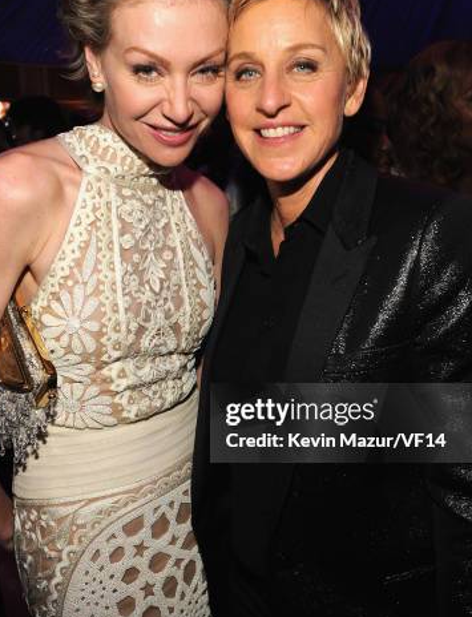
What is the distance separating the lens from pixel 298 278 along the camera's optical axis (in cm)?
131

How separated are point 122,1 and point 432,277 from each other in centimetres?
73

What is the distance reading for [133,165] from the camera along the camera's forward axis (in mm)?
1432

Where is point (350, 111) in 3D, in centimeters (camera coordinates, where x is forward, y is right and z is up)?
(141, 22, 39)

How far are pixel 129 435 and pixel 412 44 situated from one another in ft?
31.4

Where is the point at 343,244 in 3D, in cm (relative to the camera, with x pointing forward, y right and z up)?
(120, 18, 11)

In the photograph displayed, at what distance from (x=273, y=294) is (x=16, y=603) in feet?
7.30

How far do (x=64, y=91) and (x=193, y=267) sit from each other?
823 cm

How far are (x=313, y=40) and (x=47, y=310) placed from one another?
0.68m

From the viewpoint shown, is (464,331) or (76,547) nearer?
(464,331)

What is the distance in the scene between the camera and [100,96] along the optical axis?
1506mm

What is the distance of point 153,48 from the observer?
4.14 ft

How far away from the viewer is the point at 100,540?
138cm

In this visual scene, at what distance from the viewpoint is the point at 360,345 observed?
3.78 ft

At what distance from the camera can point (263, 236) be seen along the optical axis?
146cm

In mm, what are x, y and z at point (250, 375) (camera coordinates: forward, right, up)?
(1318, 27, -122)

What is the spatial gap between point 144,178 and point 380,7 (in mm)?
9317

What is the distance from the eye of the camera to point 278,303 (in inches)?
52.2

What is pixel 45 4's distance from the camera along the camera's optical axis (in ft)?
25.4

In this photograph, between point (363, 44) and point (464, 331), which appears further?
point (363, 44)

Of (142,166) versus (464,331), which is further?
(142,166)
